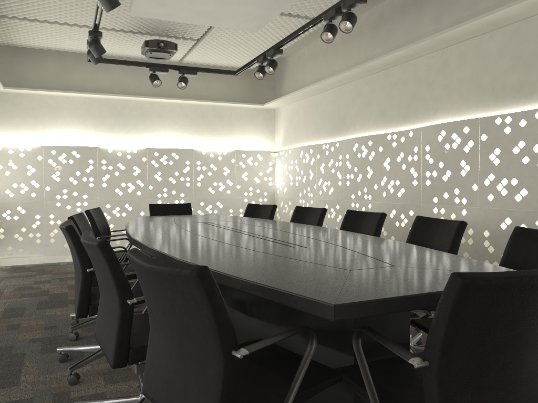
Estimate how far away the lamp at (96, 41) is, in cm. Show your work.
Endpoints: (93, 28), (99, 57)
True size ~ 22.2 cm
Size in pixels = sqrt((99 - 93)**2 + (57 - 28)**2) = 30 px
Focal length ~ 470 px
Depth = focal length * true size / size in pixels = 470 * 22.2 / 30 = 347.8 cm
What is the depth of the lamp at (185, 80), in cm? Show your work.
Endpoints: (178, 73), (197, 73)
True size ~ 18.2 cm
Size in pixels = 197 - 178 = 19 px
Depth = focal length * true size / size in pixels = 470 * 18.2 / 19 = 450.2 cm
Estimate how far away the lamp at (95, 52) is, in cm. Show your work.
Endpoints: (89, 36), (102, 61)
True size ~ 21.8 cm
Size in pixels = sqrt((102 - 89)**2 + (61 - 36)**2) = 28 px
Depth = focal length * true size / size in pixels = 470 * 21.8 / 28 = 365.9 cm
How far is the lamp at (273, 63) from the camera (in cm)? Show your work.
Endpoints: (277, 48), (267, 73)
True size ~ 23.2 cm
Size in pixels = sqrt((277 - 267)**2 + (73 - 48)**2) = 27 px
Depth = focal length * true size / size in pixels = 470 * 23.2 / 27 = 403.9 cm
